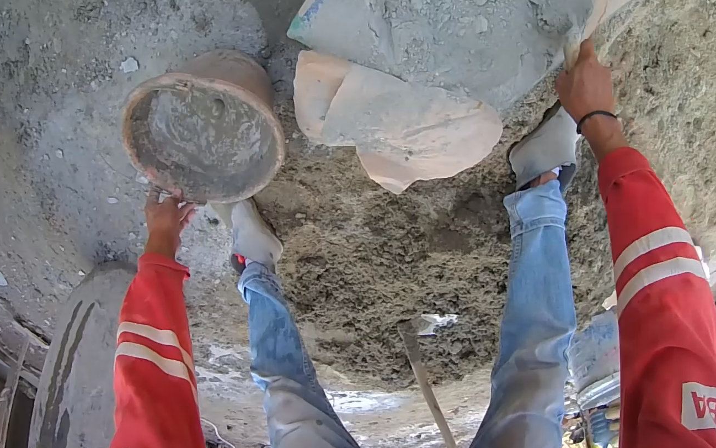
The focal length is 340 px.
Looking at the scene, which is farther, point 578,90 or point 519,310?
point 519,310

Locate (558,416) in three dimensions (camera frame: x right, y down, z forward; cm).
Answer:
(28.4, 28.0, 37.0)

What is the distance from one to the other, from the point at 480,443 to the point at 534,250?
317mm

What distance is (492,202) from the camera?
704 millimetres

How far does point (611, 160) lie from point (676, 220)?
101 millimetres

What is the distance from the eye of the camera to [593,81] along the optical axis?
0.332m

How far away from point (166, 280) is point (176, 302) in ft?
0.105

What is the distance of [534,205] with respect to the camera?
534 millimetres

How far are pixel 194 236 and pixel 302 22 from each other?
69.7 centimetres

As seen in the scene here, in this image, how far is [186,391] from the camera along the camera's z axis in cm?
28.1

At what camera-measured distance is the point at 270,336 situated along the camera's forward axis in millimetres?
646

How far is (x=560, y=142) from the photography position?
535mm

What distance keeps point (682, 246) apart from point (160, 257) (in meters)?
0.592

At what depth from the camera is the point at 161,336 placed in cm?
30.8

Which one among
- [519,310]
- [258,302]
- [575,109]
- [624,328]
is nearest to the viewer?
[624,328]

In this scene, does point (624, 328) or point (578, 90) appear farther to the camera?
point (578, 90)

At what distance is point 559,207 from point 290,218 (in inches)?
24.12

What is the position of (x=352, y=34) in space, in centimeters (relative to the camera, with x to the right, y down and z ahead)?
(-1.3, -27.4, 43.8)

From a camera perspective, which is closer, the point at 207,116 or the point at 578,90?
the point at 578,90

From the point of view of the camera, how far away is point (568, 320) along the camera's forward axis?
0.430 meters

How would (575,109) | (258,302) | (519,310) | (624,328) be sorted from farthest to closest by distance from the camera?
(258,302) → (519,310) → (575,109) → (624,328)

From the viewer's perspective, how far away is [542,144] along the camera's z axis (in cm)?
56.4

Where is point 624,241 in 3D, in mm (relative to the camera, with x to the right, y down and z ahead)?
(256, 15, 254)
